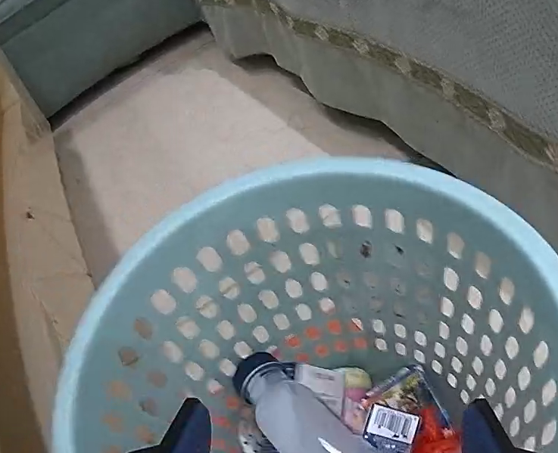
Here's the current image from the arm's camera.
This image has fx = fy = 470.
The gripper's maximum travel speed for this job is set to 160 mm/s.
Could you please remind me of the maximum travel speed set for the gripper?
The gripper's maximum travel speed is set to 160 mm/s.

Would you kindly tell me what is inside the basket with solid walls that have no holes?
The basket's walls actually have many holes.

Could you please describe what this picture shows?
A light blue-green perforated basket holding a bottle and some colourful packaging stands on the floor near grey-green fabric-covered furniture, with brown cardboard at the left.

From the camera, how far is the barcode at <393, 424>? Report lengths in cm. Number only.
31.9

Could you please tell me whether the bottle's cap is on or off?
The bottle's cap is on.

